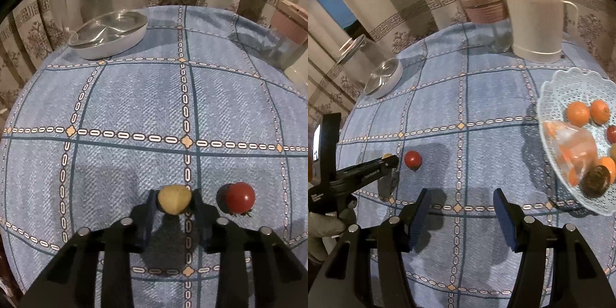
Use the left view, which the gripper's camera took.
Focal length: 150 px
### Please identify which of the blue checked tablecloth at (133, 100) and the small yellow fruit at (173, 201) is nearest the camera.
The small yellow fruit

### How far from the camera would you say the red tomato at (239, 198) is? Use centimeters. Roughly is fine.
11 centimeters

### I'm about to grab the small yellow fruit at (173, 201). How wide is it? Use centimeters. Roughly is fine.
3 centimeters

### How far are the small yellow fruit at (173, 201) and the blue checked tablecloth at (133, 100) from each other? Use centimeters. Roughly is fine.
12 centimeters

